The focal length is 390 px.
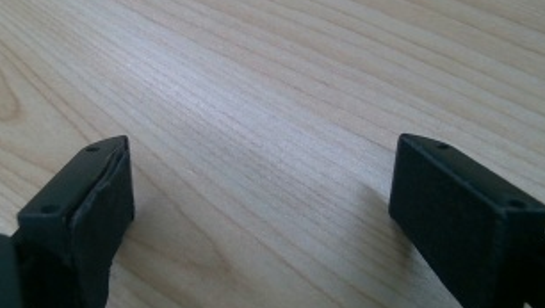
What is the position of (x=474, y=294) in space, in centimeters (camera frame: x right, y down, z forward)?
(3.5, 2.4, 7.2)

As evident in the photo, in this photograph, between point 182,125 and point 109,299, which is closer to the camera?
point 109,299

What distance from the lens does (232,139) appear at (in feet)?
0.39

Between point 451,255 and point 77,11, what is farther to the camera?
point 77,11

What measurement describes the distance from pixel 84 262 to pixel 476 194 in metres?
0.07

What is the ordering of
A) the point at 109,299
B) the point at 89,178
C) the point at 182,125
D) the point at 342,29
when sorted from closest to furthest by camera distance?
the point at 89,178 < the point at 109,299 < the point at 182,125 < the point at 342,29

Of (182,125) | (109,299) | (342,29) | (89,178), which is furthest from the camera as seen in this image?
(342,29)

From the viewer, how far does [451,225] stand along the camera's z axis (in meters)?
0.08

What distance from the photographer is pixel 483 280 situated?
70mm

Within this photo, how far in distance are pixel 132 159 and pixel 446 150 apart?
82 mm

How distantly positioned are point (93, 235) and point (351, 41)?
0.11 m

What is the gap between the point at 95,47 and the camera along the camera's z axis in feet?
0.42

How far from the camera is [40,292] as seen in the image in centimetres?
6.1

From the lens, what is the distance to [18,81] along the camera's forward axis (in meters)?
0.12

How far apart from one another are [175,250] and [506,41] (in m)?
0.14

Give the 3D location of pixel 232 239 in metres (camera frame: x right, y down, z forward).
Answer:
(-0.011, 0.023, 0.105)

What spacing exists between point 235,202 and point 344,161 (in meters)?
0.04

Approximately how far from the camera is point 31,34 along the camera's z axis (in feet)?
0.42

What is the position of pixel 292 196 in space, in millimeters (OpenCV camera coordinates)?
(5, 12, 112)

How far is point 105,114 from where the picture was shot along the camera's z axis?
117 millimetres

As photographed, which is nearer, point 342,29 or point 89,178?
point 89,178

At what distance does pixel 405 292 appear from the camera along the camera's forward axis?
0.343 ft

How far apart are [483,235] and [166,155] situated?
8.1 centimetres
